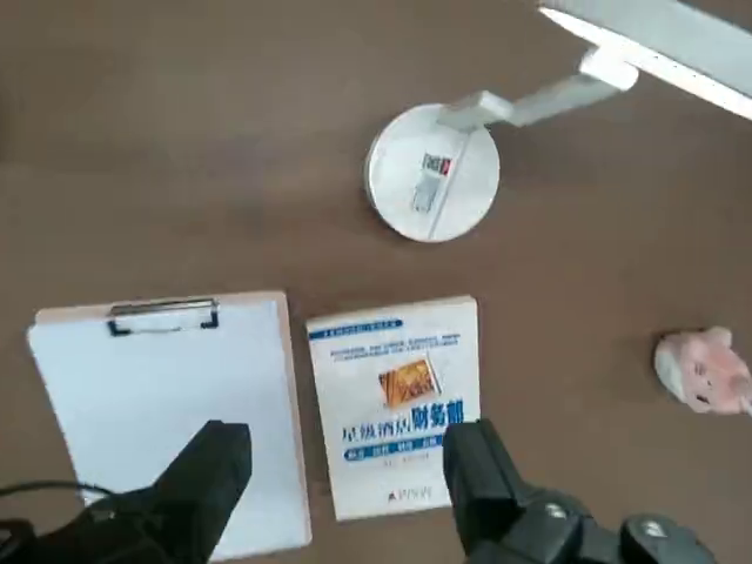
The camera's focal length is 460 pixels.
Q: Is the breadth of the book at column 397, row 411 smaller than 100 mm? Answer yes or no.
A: No.
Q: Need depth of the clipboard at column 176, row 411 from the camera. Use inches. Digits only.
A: 17.5
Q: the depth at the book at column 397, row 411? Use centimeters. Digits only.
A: 47.7
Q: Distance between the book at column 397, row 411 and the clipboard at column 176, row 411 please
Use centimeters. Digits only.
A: 22.1
